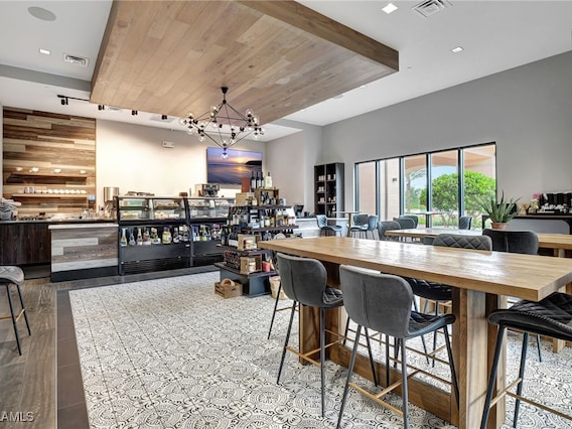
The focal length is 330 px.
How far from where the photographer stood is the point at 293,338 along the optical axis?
3.11 metres

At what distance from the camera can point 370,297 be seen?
1615mm

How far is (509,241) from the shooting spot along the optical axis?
298cm

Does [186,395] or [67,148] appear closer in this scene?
[186,395]

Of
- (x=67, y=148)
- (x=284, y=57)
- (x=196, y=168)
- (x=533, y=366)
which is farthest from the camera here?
(x=196, y=168)

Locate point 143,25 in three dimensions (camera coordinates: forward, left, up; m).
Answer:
(3.50, 1.51, 2.01)

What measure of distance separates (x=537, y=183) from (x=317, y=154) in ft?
18.3

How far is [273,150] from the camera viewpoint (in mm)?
10689

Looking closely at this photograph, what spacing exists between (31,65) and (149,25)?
134 inches

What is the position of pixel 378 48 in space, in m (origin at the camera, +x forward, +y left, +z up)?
(4.62, -1.30, 2.33)

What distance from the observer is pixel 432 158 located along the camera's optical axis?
7.38 m

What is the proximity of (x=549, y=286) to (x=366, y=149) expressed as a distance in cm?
769

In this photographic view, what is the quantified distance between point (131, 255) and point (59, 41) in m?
3.48

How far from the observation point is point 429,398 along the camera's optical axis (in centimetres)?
193

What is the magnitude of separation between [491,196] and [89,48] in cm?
733

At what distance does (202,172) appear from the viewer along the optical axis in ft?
31.5

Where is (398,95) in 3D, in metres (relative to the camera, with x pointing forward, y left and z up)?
(7.21, -2.47, 2.62)

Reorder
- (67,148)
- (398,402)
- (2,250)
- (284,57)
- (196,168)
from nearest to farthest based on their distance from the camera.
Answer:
1. (398,402)
2. (284,57)
3. (2,250)
4. (67,148)
5. (196,168)

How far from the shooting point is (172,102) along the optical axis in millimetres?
5921

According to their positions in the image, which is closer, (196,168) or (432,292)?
(432,292)

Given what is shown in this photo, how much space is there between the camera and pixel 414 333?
1.58m

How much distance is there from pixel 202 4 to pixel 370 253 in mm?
2767

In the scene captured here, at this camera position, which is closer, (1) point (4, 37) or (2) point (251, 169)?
(1) point (4, 37)
